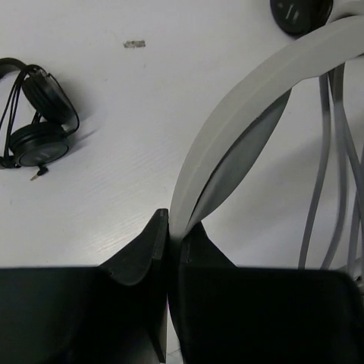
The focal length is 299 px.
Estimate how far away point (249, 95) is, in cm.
9.3
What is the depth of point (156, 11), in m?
0.41
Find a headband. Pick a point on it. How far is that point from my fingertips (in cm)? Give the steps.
Where the fingertips would meet: at (179, 218), depth ~ 14.9 cm
Headband: at (252, 98), depth ~ 9.2 cm
Forward = object depth - fingertip depth = 9.2 - 14.9 = -5.7 cm
Right of the fingertips ~ 2.5 cm
Down from the fingertips ~ -4.3 cm
Straight-line distance = sqrt(forward**2 + right**2 + down**2) = sqrt((-5.7)**2 + 2.5**2 + (-4.3)**2) = 7.6 cm
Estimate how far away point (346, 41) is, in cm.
8.6
